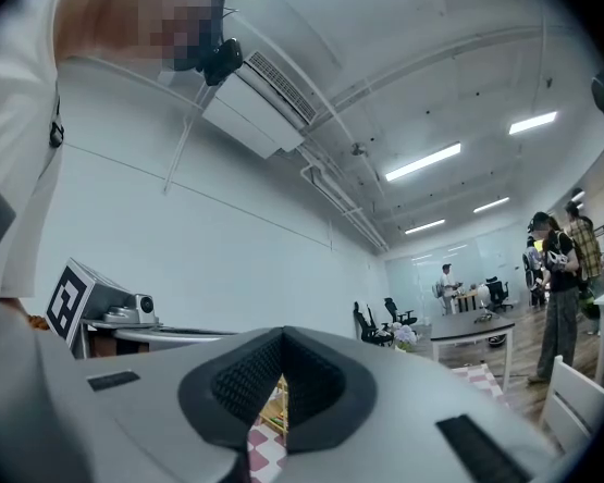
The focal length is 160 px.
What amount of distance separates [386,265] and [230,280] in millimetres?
5219

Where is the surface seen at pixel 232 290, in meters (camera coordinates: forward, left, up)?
(1.209, 0.555, -0.402)

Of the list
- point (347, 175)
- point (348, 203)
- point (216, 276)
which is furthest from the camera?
point (347, 175)

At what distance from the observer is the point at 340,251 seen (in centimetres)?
308.9

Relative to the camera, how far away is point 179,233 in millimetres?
975

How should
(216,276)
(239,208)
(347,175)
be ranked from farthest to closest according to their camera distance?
(347,175) → (239,208) → (216,276)

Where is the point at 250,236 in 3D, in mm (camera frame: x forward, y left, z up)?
(1512, 489, 47)

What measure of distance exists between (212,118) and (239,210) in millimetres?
944

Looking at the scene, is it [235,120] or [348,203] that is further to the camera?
[348,203]

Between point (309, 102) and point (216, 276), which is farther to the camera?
point (309, 102)

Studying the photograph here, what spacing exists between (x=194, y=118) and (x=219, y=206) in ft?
3.363

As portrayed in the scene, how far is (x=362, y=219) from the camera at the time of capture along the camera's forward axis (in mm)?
3141

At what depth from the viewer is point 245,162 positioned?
1.717m

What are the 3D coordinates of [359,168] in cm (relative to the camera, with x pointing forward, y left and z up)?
(305.0, -116.6, 145.2)

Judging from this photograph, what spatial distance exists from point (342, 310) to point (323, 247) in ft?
3.576

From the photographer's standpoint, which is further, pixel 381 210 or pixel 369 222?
pixel 381 210

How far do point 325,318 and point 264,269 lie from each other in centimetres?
120.9

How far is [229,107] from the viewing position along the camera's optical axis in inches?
44.34

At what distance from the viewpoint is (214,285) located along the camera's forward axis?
3.620 ft

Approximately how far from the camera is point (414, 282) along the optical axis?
4.450 meters

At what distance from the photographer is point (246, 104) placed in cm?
114.5

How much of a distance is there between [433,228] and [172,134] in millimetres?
6217

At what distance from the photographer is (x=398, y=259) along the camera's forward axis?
494.1cm
